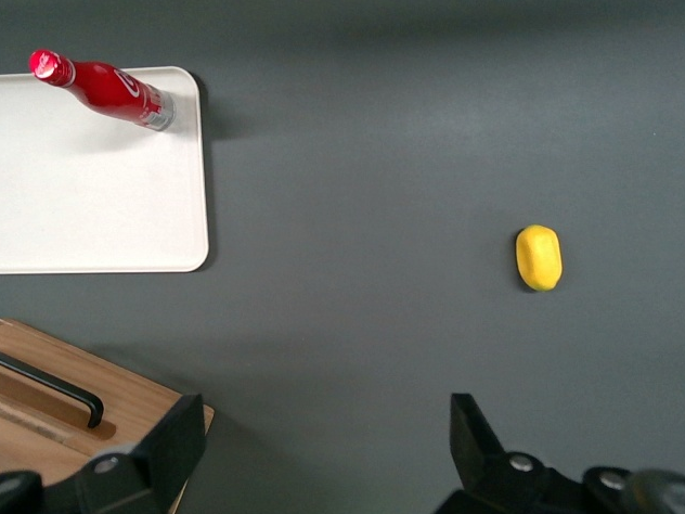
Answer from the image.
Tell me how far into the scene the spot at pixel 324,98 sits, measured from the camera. about 52.5cm
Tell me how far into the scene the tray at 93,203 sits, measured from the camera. about 56.1cm
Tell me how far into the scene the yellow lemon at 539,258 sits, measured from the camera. about 48.7cm
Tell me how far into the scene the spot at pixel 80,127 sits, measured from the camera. about 55.0cm
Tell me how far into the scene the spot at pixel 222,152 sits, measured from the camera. about 54.2cm
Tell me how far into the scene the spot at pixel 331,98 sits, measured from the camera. about 52.5cm
